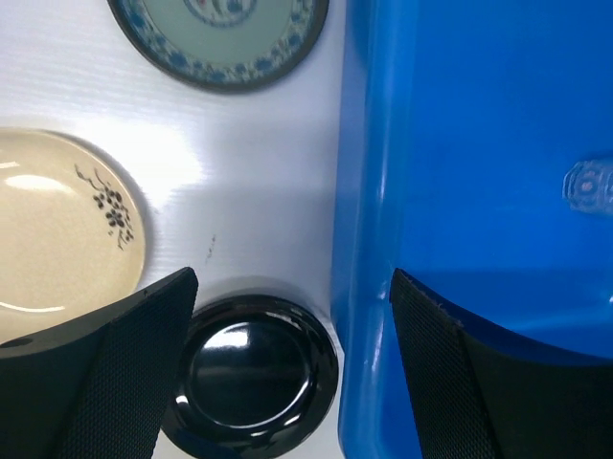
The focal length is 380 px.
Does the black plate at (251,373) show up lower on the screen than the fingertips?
yes
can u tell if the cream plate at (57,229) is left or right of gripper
left
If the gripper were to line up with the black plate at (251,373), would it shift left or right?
left
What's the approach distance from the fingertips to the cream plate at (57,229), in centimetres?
8.6 centimetres
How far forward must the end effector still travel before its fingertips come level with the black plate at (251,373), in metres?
0.025 metres
